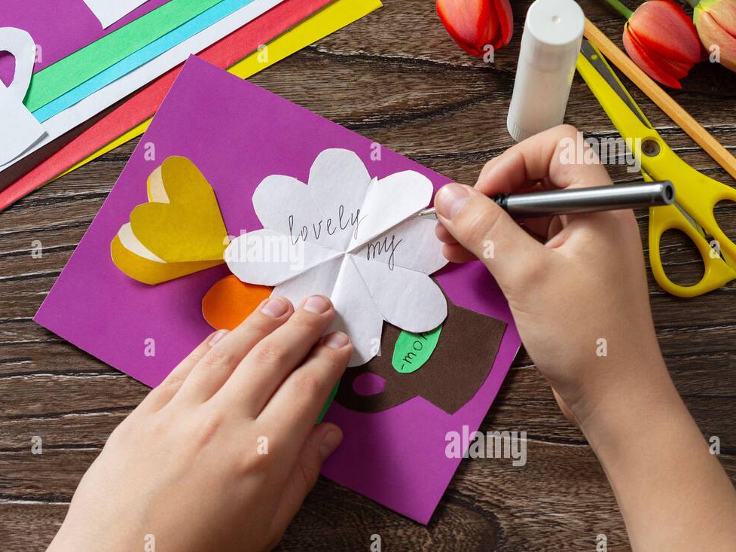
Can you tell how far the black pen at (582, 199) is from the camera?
Looks like 51.4 centimeters.

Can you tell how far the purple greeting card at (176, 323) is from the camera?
Looks like 58.8 centimeters.

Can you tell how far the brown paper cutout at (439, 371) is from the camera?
Looks like 57.9 centimeters.

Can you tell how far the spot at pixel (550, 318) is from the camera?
Looks like 54.0 centimeters.

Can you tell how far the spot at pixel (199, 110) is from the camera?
Looks like 60.1 centimeters.

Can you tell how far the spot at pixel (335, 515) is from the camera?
Looks like 56.9 centimeters.

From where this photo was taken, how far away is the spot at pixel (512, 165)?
The depth is 55.7 centimeters.

